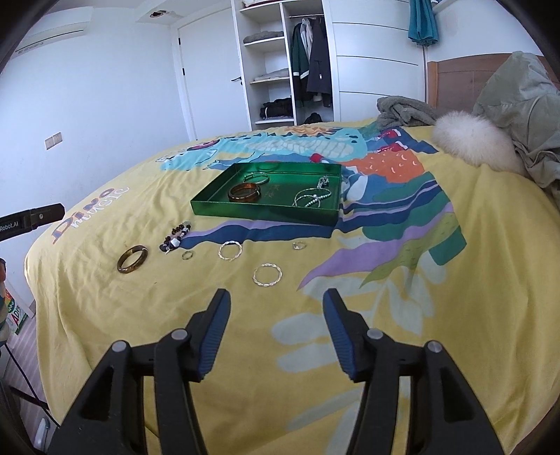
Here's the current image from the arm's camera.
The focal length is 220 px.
distance from camera to pixel [146, 215]?
(A) 28.7 cm
(B) 48.1 cm
=> (B) 48.1 cm
What's the depth to pixel [399, 156]?
(A) 47.8 cm
(B) 27.0 cm
=> (A) 47.8 cm
am i right that pixel [386, 166] is further from camera than pixel [257, 348]
(A) No
(B) Yes
=> (B) Yes
How far is it from pixel [281, 119] over to pixel [399, 156]?
(A) 31.8 cm
(B) 142.7 cm
(C) 67.3 cm
(D) 302.3 cm
=> (B) 142.7 cm
